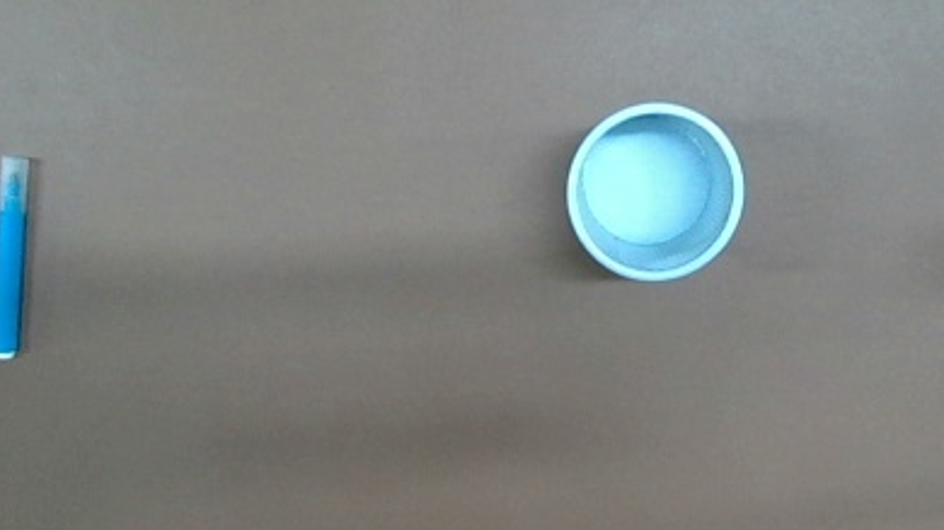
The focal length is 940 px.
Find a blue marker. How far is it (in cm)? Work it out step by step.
Position in the image: (13, 168)
Endpoints: (4, 359), (14, 158)
Apparent span = √((14 - 4)² + (359 - 158)²) = 201 px
True span ≈ 13.0 cm
Distance = focal length · true span / apparent span = 940 · 13.0 / 201 = 60.8 cm
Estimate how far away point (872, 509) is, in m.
0.619
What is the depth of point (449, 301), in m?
0.596
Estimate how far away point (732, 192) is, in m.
0.482
